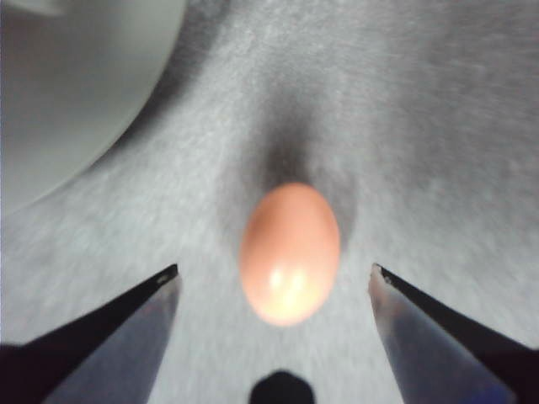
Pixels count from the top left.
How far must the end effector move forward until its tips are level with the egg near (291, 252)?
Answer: Something like 1.7 centimeters.
